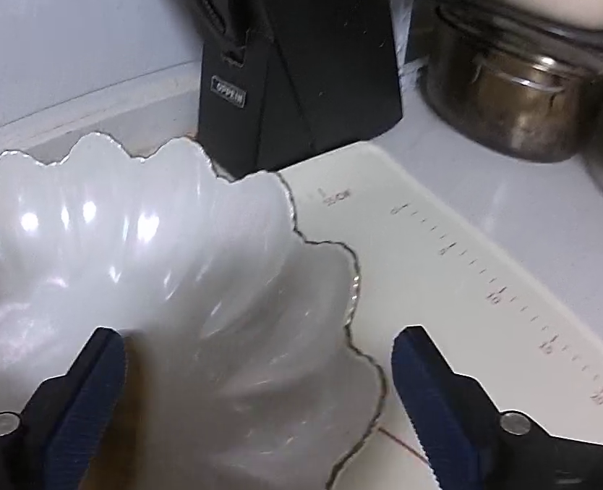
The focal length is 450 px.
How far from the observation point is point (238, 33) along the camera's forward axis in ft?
0.860

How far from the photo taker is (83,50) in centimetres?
28.9

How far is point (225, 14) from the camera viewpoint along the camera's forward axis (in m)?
0.247

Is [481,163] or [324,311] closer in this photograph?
[324,311]

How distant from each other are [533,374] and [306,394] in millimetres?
143

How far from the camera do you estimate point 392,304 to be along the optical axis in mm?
266

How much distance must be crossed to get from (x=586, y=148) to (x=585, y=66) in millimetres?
148

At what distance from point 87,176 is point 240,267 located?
0.112 metres

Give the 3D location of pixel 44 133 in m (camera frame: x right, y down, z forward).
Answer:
(-0.201, -0.086, 0.302)

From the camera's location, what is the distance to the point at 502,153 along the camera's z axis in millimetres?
390

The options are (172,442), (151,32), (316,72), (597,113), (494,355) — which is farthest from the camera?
(597,113)

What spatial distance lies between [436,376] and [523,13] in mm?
344

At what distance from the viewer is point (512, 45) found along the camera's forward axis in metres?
0.324

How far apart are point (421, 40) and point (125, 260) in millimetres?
369

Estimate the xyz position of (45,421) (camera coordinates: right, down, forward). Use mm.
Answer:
(-50, 36, 73)

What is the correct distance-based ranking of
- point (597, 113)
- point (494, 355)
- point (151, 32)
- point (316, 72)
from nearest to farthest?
point (494, 355), point (316, 72), point (151, 32), point (597, 113)

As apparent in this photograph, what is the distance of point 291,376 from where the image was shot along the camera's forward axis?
0.199 metres

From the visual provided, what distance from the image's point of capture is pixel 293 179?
33.4 centimetres

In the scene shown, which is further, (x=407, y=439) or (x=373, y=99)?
(x=373, y=99)

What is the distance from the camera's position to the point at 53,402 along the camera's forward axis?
0.261 ft

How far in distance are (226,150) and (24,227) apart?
0.160 metres

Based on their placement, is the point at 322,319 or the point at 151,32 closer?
the point at 322,319

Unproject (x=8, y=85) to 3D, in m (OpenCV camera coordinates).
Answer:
(-0.217, -0.117, 0.265)
